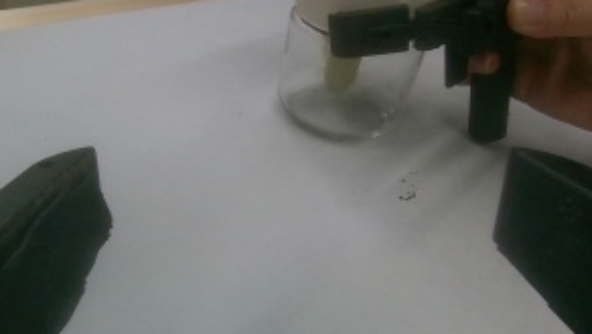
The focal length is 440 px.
Question: I need to know: is pixel (144, 272) over 8 centimeters from the camera? Return a boolean.
Answer: True

Question: What's the z-distance of pixel (134, 197) from the camera (cm)?
Answer: 21.3 centimeters.

Question: Answer this for the image: pixel (327, 191) closer to the camera than pixel (155, 75)? Return a boolean.
Answer: True

Question: what's the real distance pixel (142, 90) to pixel (319, 81)
(Unit: cm)
Answer: 12.3 centimeters.

Question: What's the camera's distance to pixel (319, 81) (cm)?
Answer: 26.0 centimeters.

Question: Please tell me whether pixel (181, 213) or pixel (142, 90) is farther from the camera.
Answer: Pixel (142, 90).

